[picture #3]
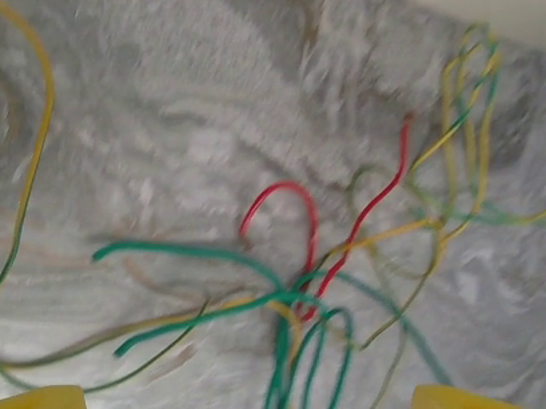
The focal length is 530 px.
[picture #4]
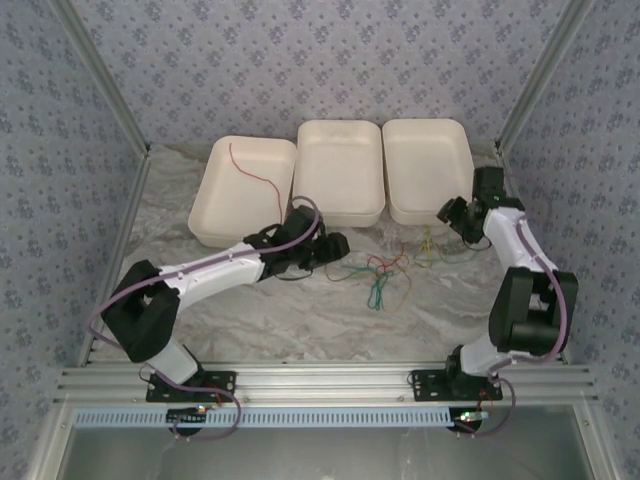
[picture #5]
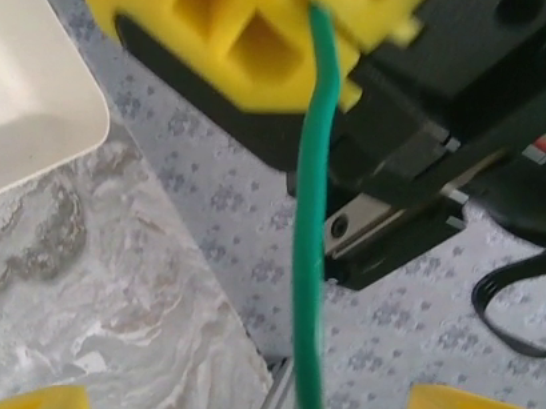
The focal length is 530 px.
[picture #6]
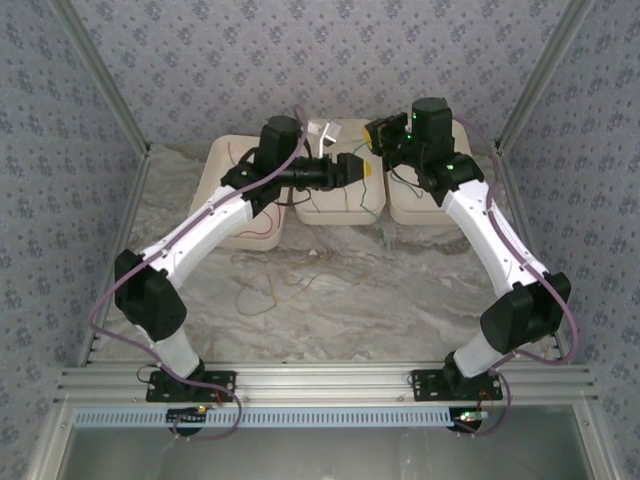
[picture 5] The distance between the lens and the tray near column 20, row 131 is 48.6 cm.
